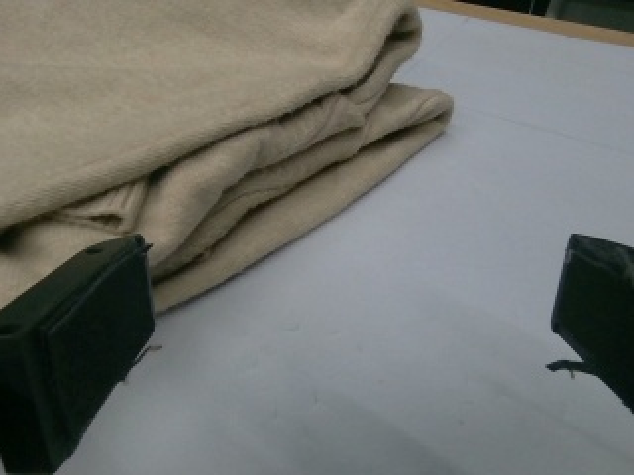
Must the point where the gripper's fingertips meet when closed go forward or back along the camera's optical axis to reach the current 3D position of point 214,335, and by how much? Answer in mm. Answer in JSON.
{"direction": "forward", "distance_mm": 29}

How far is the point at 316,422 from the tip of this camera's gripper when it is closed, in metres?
0.048

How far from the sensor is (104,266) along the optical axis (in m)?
0.076

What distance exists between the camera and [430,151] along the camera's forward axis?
22.1 centimetres

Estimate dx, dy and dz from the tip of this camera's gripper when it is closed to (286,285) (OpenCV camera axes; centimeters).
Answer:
(-2.0, 1.1, 4.4)

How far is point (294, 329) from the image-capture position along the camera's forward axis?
0.472 feet

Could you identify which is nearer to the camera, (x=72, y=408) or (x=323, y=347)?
(x=72, y=408)

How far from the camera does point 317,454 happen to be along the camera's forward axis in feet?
0.380

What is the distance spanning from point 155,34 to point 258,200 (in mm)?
98

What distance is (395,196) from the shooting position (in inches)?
7.60

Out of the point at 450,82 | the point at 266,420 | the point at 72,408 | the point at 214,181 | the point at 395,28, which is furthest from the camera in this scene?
the point at 450,82

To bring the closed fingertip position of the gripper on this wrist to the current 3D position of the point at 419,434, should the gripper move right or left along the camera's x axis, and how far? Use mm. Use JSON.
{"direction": "right", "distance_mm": 20}

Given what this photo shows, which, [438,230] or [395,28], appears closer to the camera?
[438,230]

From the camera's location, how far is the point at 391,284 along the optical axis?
159mm

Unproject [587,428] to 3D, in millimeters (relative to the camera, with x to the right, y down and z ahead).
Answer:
(78, 55, 124)

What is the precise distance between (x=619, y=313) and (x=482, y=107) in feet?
0.680

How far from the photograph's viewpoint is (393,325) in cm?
14.6

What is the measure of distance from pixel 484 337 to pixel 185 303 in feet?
0.341

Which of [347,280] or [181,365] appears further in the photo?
[347,280]

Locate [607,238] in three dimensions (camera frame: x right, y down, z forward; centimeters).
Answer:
(12.1, 0.0, 17.8)

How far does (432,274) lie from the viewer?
16.2 cm

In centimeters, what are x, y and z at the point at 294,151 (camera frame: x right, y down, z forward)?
(-0.9, -3.4, 17.0)

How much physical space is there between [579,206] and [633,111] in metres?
0.110

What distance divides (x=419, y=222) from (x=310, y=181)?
0.052m

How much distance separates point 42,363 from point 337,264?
0.115 meters

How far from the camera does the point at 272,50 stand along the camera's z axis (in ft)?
0.663

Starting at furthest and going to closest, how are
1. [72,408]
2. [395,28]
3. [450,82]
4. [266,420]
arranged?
[450,82], [395,28], [266,420], [72,408]
